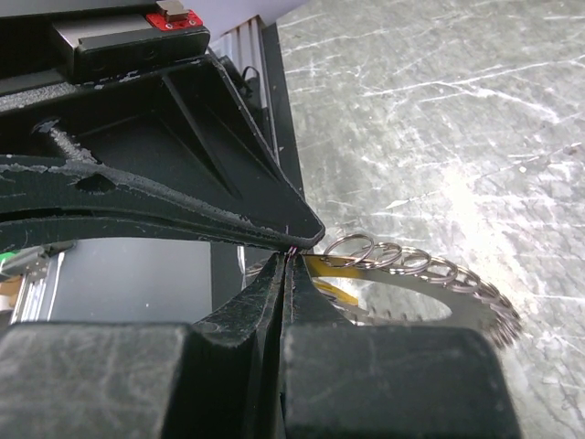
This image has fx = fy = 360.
**Question:** Which has the lower depth value, the spot at pixel x=26, y=64 or the spot at pixel x=392, y=303?
**Answer:** Should be the spot at pixel x=26, y=64.

**Question:** Please tell me the depth of the spot at pixel x=552, y=231 as seen from the camera.
**Answer:** Estimated at 35.2 centimeters.

**Question:** Note to self: check how much farther the spot at pixel x=555, y=354 is from the camera than the spot at pixel x=69, y=15.
**Answer:** The spot at pixel x=555, y=354 sits 21.3 centimeters further back.

**Question:** From where this photo was taken, how far away is the spot at pixel x=324, y=57?
**Answer:** Depth: 61.5 centimeters.

**Question:** depth of the spot at pixel x=331, y=216
**Answer:** About 46.9 centimeters.

**Question:** What's the distance between the spot at pixel x=331, y=216 and the spot at pixel x=552, y=231?
**Answer:** They're about 24.0 centimeters apart.

